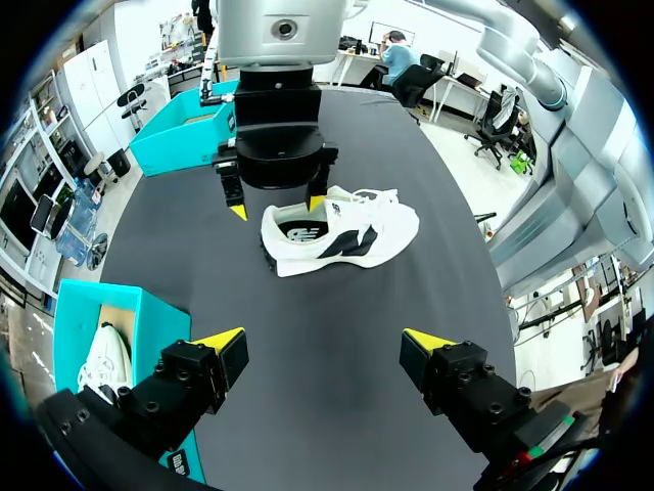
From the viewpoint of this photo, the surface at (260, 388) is 27 centimeters away.
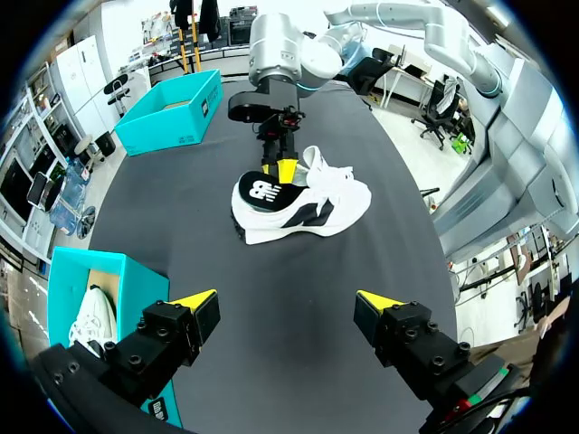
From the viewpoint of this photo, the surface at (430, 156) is 188 centimeters away.
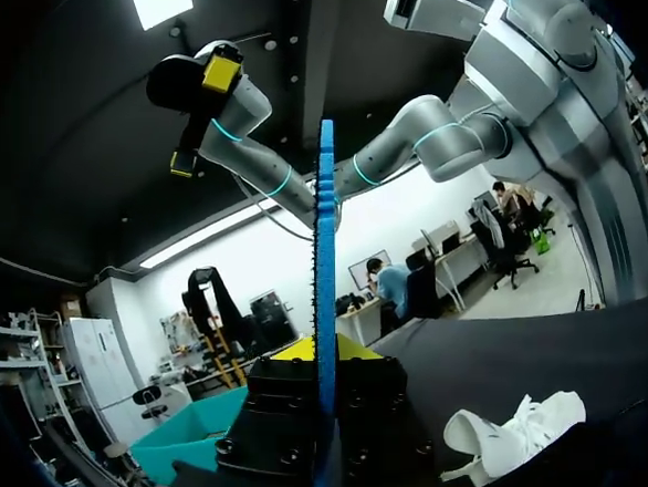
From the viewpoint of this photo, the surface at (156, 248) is 270 centimeters away.
